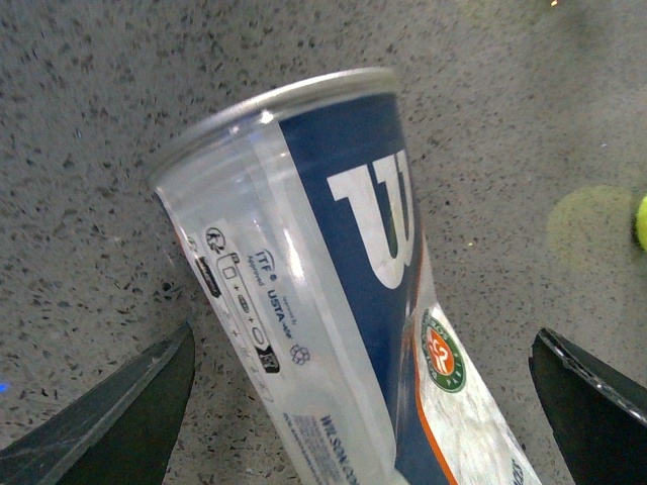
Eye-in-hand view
For a straight-on approach to the can located at [286, 192], shift the end effector 1.5cm left and 4.0cm up.
